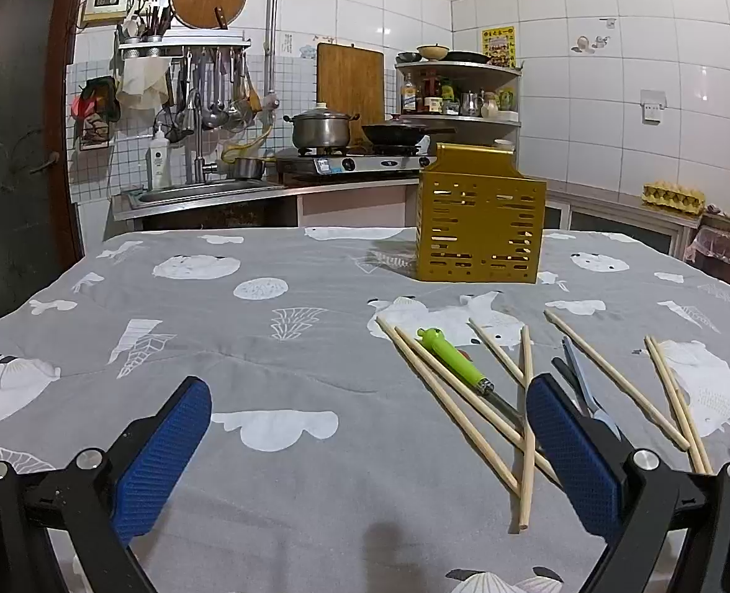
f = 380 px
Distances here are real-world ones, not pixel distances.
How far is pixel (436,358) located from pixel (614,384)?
5.8 inches

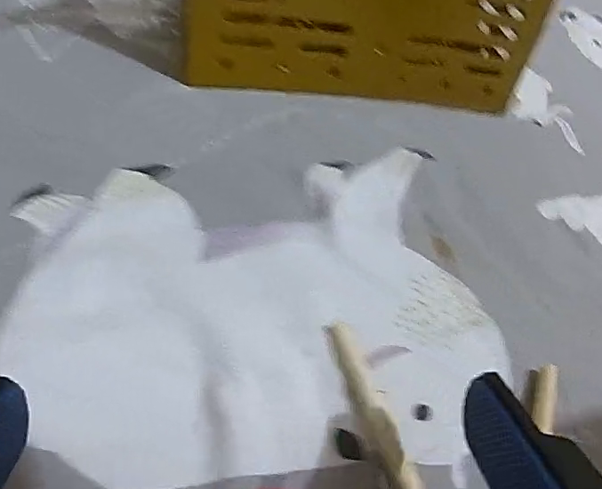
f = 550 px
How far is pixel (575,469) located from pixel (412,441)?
2.5 inches

